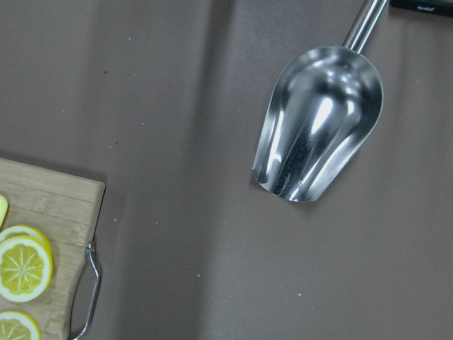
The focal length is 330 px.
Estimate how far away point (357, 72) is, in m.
0.286
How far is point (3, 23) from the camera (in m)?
0.343
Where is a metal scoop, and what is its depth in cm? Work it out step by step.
Pixel: (326, 103)
Edges: (278, 79), (378, 115)
Span in pixels = sqrt((378 - 278)**2 + (115 - 79)**2) = 106 px
Real span ~ 9.5 cm
Depth = focal length * real span / span in pixels = 330 * 9.5 / 106 = 29.6 cm
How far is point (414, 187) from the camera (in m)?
0.325
